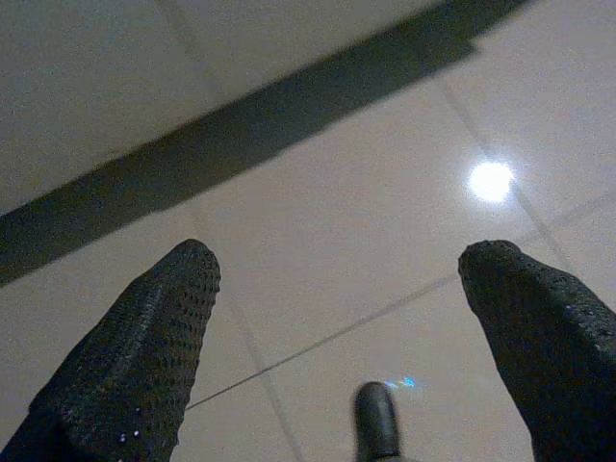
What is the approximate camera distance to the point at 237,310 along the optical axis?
71.6 centimetres

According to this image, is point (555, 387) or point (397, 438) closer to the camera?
point (555, 387)

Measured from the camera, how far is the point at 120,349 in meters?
0.062

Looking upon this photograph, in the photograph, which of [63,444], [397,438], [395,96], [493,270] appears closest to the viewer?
[63,444]

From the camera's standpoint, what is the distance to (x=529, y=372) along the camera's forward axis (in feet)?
0.241

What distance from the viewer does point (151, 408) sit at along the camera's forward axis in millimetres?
66

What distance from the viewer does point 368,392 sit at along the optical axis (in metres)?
0.625

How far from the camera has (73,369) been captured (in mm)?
60

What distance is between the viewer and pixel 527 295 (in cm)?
7.6

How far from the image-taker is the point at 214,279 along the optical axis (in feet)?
0.329

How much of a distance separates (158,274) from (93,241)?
2.841 ft

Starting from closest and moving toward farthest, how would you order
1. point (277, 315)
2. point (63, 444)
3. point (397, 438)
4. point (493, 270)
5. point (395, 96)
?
point (63, 444) → point (493, 270) → point (397, 438) → point (277, 315) → point (395, 96)

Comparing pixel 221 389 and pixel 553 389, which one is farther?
pixel 221 389

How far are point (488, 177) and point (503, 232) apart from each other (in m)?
0.110

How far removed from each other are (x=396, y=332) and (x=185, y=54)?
1.824 feet

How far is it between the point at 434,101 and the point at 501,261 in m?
0.792

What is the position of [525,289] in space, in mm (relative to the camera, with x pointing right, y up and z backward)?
(43, -12, -76)

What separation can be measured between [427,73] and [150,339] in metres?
0.876

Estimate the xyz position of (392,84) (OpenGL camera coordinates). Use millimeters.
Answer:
(176, 308, -822)

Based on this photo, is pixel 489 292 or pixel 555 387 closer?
pixel 555 387

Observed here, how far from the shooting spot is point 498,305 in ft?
0.281

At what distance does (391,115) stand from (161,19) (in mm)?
469

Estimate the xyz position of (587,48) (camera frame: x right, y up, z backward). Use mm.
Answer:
(576, 374, -800)
